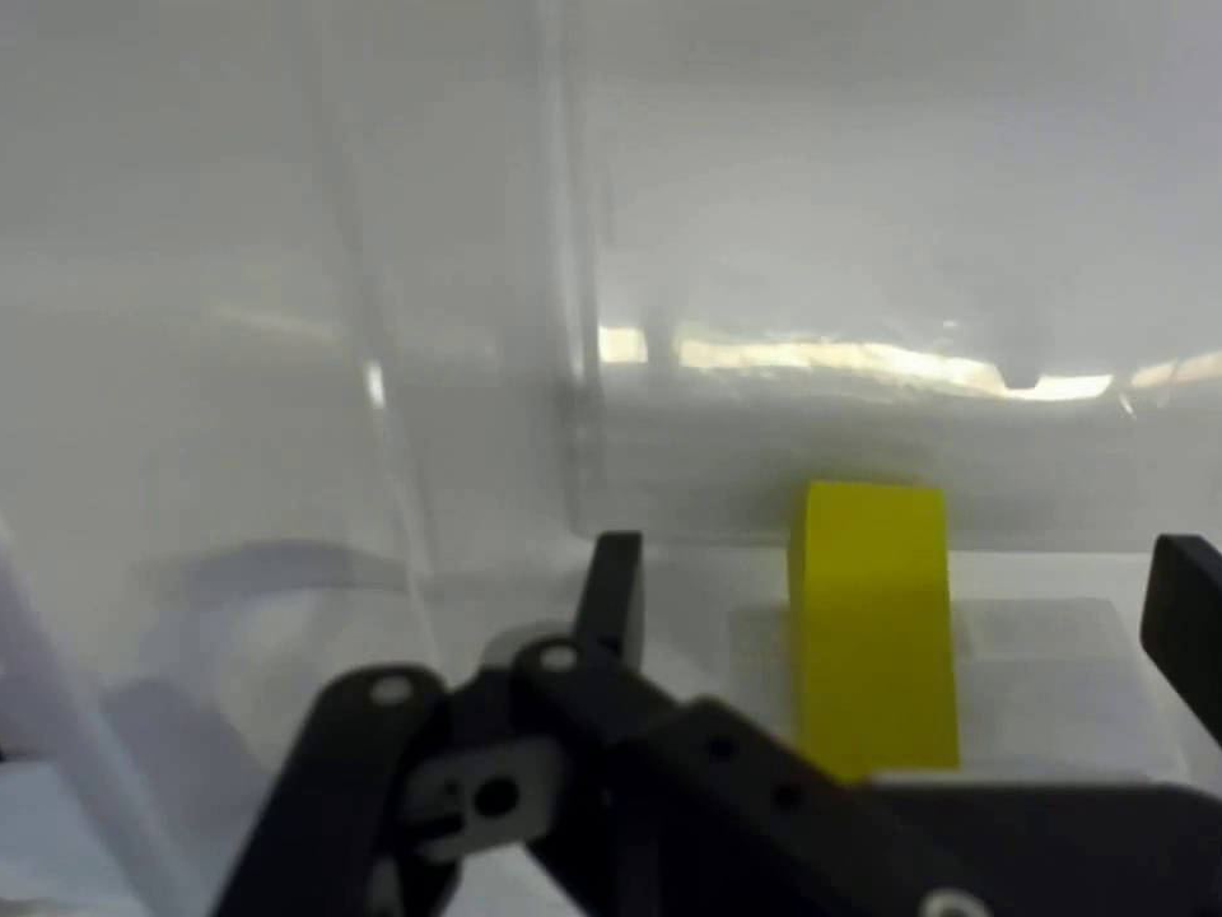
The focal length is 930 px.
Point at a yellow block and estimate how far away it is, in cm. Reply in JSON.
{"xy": [875, 623], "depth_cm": 16.7}
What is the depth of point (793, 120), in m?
0.15
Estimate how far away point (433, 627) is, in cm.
21.1
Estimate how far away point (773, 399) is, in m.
0.18
